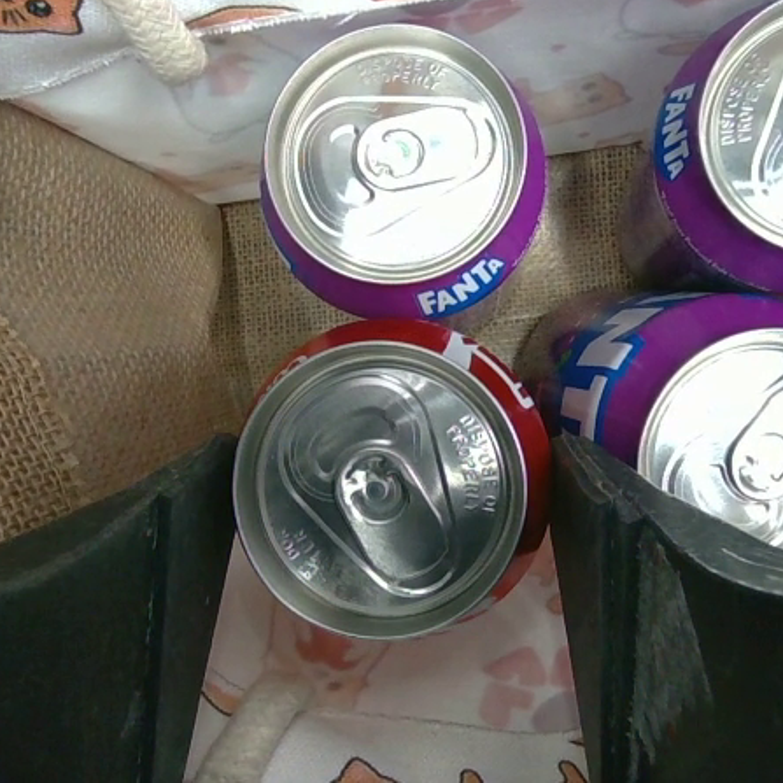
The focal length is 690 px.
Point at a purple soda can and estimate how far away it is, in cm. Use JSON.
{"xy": [403, 183], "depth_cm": 13.6}
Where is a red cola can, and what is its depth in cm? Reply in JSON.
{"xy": [391, 472], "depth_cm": 12.0}
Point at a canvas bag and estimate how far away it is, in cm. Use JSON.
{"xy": [21, 410], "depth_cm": 13.5}
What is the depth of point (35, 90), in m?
0.133
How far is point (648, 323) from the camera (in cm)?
14.0
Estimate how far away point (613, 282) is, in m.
0.244
